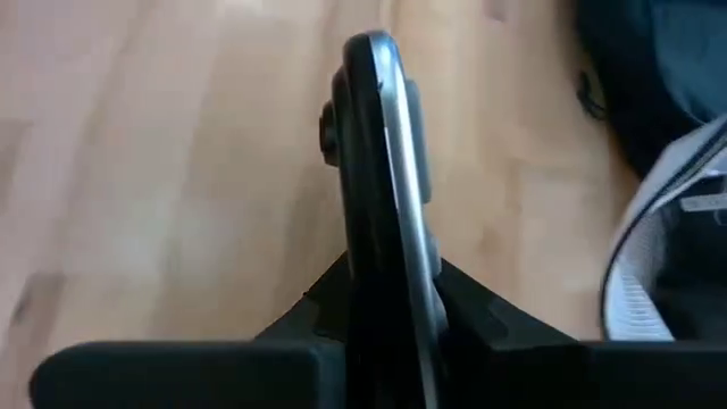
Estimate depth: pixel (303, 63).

Roughly 8.3 inches.

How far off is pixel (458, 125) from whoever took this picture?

Somewhere near 9.2 inches.

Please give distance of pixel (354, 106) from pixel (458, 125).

Roughly 7.0 inches in a straight line.

